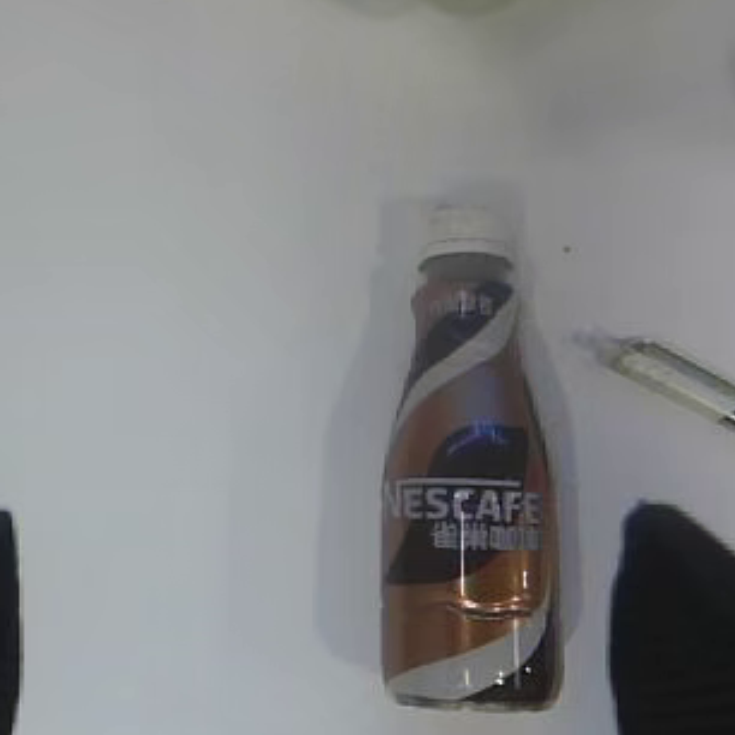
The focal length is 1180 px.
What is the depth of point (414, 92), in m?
0.453
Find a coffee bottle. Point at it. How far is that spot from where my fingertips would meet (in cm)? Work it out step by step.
Where the fingertips would meet: at (317, 591), depth ≈ 12.0 cm
Coffee bottle: at (479, 459), depth ≈ 37.4 cm
Ahead = object depth - fingertip depth = 37.4 - 12.0 = 25.4 cm
Right of the fingertips ≈ 5.6 cm
Down from the fingertips ≈ 2.5 cm
Straight-line distance = √(ahead² + right² + down²) = √(25.4² + 5.6² + 2.5²) = 26.1 cm
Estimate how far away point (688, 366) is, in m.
0.428
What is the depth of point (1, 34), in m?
0.460
